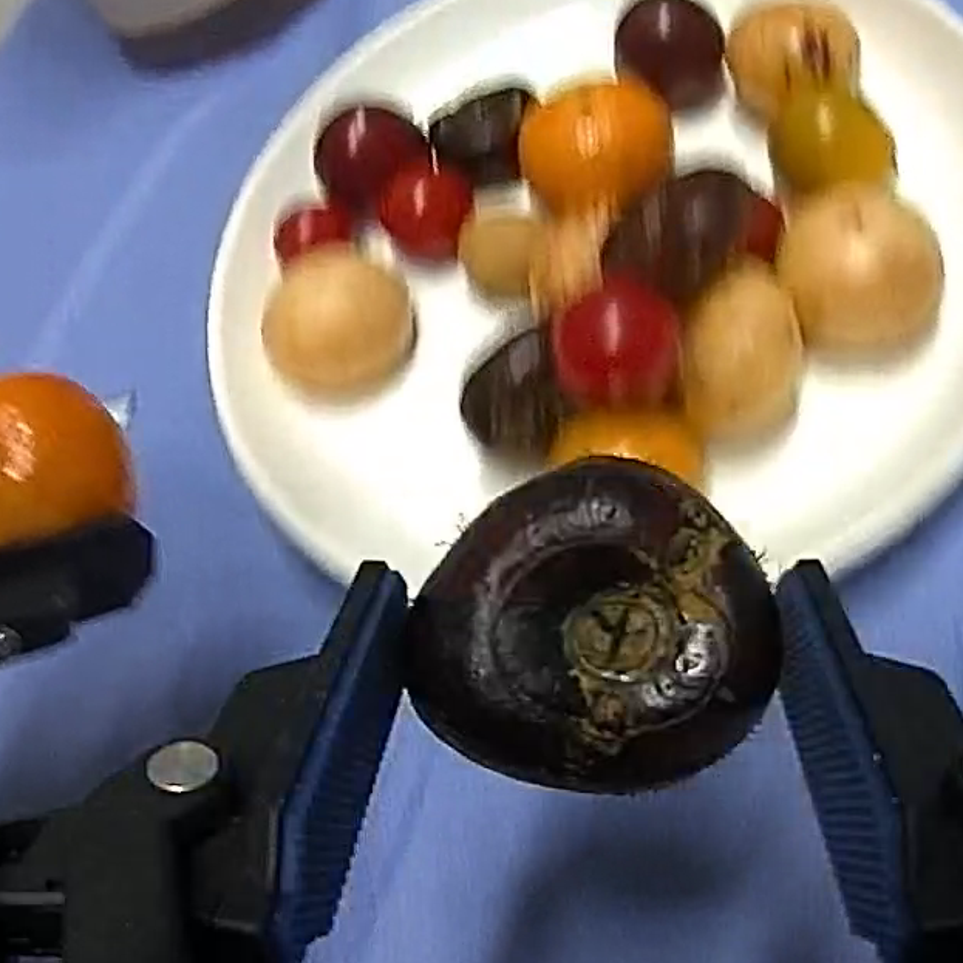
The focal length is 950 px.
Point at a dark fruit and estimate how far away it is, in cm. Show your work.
Position in the image: (597, 634)
Endpoints: (466, 530), (729, 749)
Size in the image = sqrt((729 - 466)**2 + (749 - 530)**2) = 342 px
Real size ~ 4.3 cm
Depth = focal length * real size / size in the image = 950 * 4.3 / 342 = 11.9 cm
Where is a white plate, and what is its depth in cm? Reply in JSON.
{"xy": [365, 481], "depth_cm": 26.6}
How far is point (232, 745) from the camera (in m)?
0.084
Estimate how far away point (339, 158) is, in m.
0.299
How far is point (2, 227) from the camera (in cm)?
40.6
